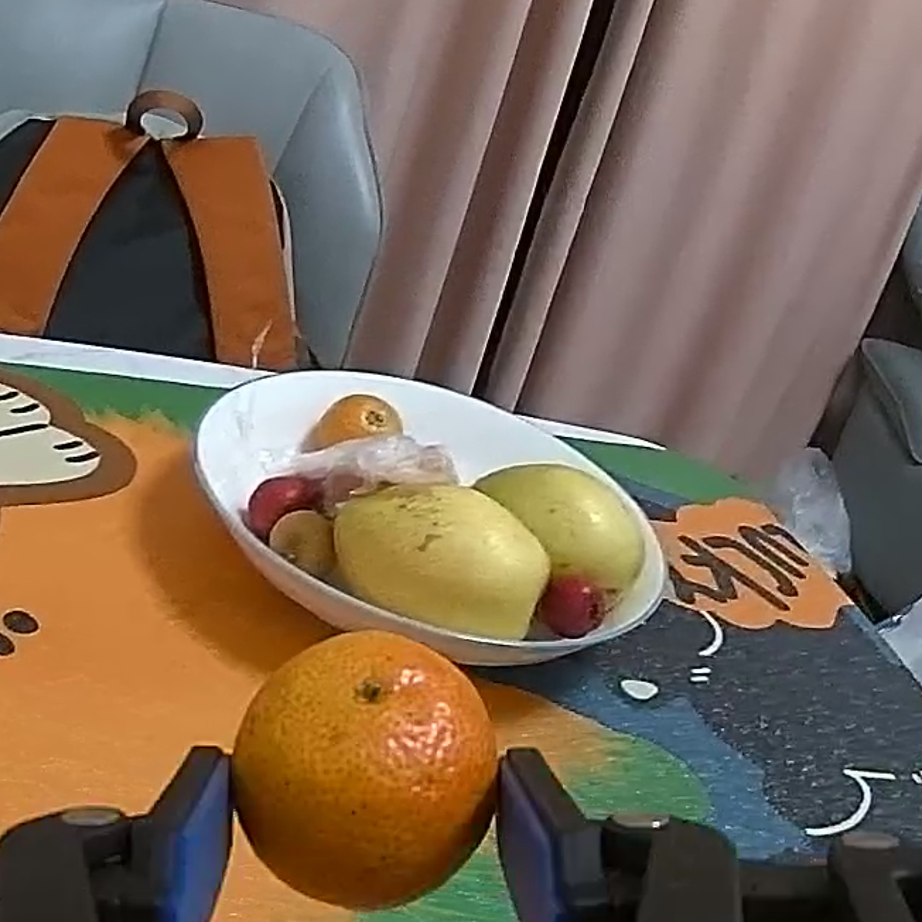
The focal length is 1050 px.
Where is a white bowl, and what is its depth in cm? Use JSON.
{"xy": [266, 417], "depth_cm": 47.1}
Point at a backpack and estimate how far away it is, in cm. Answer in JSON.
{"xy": [38, 226], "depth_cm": 74.0}
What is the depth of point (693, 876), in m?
0.090
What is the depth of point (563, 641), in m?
0.367
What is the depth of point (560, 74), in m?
1.534
